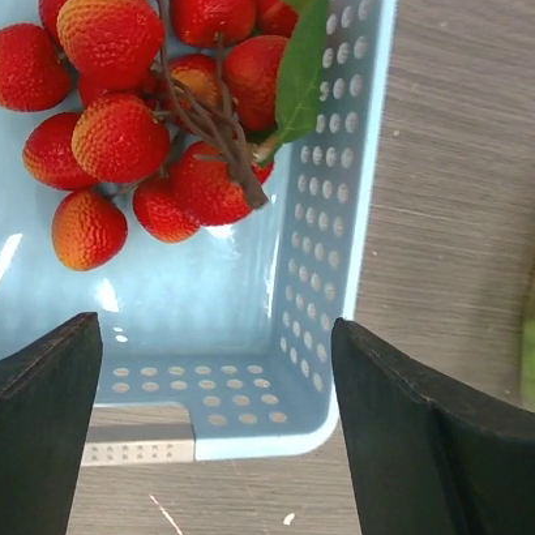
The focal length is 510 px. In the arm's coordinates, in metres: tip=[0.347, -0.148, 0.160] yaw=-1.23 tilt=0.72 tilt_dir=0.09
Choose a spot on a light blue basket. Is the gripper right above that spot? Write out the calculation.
Light blue basket: pixel (354, 229)
Spot straight below the gripper: (165, 252)
Offset right in the image ≈ 0.069 m
Offset up in the image ≈ 0.021 m
Image right, in the arm's axes = (cos(yaw), sin(yaw)) = (cos(-1.23), sin(-1.23)) = (0.334, -0.942)
Image up, in the arm's axes = (-sin(yaw), cos(yaw)) = (0.942, 0.334)
Move = offset right * image right + offset up * image up = 0.069 * (0.334, -0.942) + 0.021 * (0.942, 0.334) = (0.043, -0.058) m
New position = tip + move = (0.347, -0.148) + (0.043, -0.058) = (0.390, -0.206) m
Distance to move = sqrt(0.043^2 + (-0.058)^2) = 0.072 m
Lined up (within 0.02 m)? 0.072 >= 0.02, so no
